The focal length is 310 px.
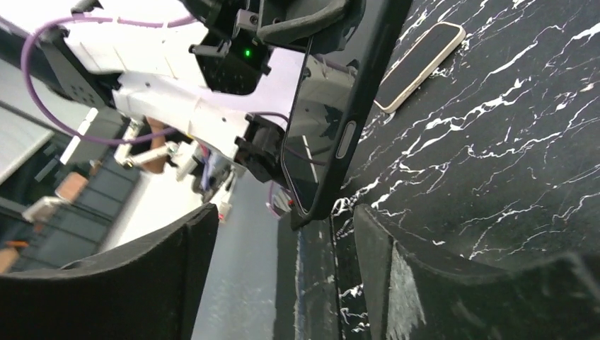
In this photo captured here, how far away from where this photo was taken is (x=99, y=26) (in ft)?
1.190

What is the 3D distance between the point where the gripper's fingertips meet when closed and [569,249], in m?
0.207

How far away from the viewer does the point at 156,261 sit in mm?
82

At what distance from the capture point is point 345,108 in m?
0.131

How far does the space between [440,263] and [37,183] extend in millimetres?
3074

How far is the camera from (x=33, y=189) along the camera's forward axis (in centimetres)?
230.9

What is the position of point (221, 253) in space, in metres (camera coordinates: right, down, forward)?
(-0.184, 0.187, 0.717)

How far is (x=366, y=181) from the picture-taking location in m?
0.426

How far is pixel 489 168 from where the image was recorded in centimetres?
29.0

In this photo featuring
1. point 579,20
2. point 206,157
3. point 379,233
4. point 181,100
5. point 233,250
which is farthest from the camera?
point 206,157

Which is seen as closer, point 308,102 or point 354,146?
point 354,146

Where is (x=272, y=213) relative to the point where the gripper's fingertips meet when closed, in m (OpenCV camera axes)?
(-0.049, 0.063, 0.462)

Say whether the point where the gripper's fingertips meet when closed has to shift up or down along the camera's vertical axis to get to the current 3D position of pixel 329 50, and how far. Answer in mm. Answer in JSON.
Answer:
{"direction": "up", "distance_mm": 79}

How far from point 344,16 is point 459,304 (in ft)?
0.427

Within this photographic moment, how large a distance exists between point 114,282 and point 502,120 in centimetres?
35.0

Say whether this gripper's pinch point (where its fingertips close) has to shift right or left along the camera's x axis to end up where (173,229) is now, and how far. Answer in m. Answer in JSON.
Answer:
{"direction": "left", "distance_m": 0.036}

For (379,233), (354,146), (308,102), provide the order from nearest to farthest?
1. (379,233)
2. (354,146)
3. (308,102)

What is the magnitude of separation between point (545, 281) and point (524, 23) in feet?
1.388

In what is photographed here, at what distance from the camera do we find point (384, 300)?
95 millimetres

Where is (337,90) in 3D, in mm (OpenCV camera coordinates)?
(17, -38, 141)

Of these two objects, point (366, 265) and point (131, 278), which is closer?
point (131, 278)

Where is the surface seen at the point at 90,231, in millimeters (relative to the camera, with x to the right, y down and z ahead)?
(-1436, 397, 2081)

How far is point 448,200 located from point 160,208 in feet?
7.988

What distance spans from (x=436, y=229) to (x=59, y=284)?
309 mm

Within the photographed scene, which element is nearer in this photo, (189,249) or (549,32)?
(189,249)

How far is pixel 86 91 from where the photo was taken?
41.4cm

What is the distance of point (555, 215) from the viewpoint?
22.8 cm
